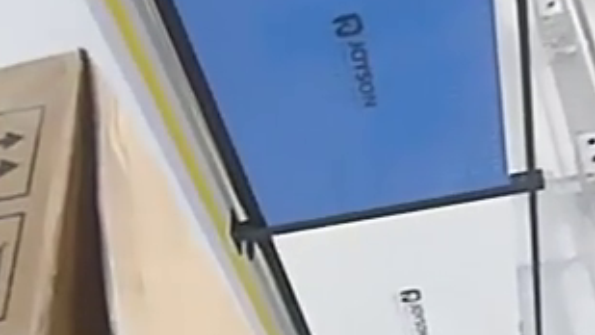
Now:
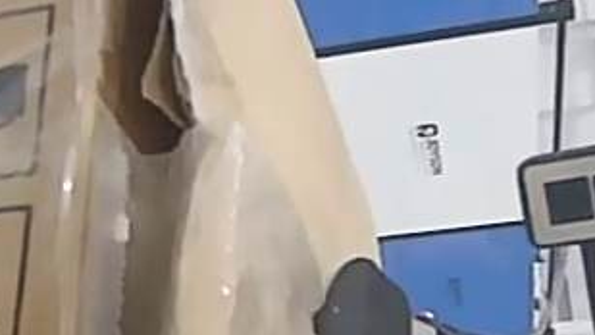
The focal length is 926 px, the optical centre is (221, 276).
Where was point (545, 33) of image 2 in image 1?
[518, 202]
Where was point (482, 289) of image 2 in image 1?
out of view
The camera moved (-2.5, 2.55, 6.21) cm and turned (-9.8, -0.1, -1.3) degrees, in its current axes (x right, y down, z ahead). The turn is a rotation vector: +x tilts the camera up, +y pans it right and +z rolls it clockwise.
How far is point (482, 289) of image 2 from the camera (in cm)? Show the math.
In image 1: out of view, so can't triangulate
Depth by eye ≈ 443.3 cm
